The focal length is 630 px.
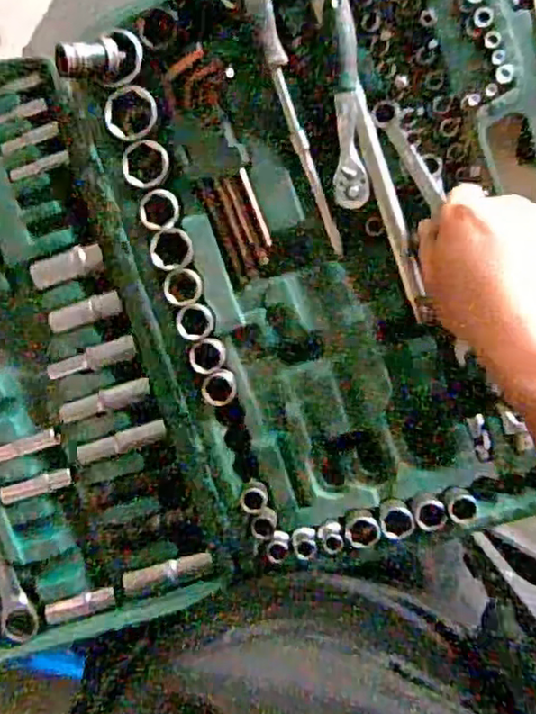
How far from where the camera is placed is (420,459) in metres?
0.492

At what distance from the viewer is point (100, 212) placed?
46.4 centimetres

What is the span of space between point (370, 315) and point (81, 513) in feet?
0.909

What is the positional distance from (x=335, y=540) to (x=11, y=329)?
0.980ft

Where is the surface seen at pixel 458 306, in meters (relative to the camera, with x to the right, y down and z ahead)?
(0.115, -0.032, 0.401)

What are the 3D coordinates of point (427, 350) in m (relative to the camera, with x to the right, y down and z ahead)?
(0.115, -0.006, 0.482)

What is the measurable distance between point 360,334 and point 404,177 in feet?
0.385

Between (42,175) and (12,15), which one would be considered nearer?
(42,175)

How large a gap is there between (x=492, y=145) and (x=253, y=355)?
8.74 inches

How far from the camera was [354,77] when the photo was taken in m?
0.446

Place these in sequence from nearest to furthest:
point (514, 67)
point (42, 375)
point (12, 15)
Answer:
1. point (514, 67)
2. point (42, 375)
3. point (12, 15)

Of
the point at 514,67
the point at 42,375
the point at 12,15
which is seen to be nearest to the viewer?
the point at 514,67

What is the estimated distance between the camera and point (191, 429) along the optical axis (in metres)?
0.489

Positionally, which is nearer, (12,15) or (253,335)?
(253,335)

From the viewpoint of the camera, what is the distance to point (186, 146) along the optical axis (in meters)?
0.453

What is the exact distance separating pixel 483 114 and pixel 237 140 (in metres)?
0.169

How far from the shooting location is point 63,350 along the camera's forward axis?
485mm

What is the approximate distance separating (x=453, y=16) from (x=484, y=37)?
25 mm

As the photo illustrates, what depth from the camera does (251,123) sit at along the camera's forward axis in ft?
1.483

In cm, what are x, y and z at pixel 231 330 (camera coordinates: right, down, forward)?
(-2.8, -2.1, 48.1)

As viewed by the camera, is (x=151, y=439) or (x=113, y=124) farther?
(x=151, y=439)

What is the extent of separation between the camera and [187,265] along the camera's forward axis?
18.27 inches

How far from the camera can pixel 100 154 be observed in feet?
1.491
